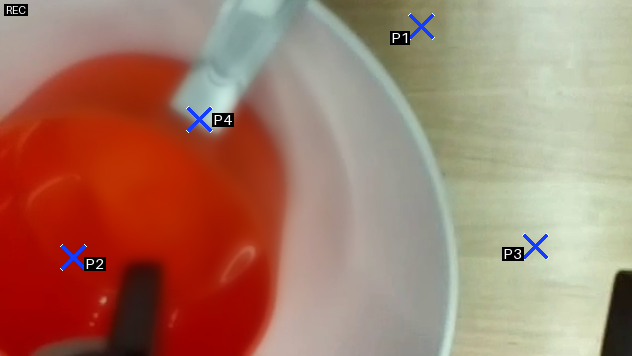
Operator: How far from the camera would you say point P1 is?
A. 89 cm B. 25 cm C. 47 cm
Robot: B. 25 cm
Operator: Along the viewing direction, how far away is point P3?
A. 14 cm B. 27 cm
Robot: B. 27 cm
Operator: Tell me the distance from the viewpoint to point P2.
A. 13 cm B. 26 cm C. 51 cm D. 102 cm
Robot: B. 26 cm
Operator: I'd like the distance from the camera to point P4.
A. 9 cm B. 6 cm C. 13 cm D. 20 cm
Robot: D. 20 cm
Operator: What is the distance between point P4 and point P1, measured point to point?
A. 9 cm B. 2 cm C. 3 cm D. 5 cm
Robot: A. 9 cm
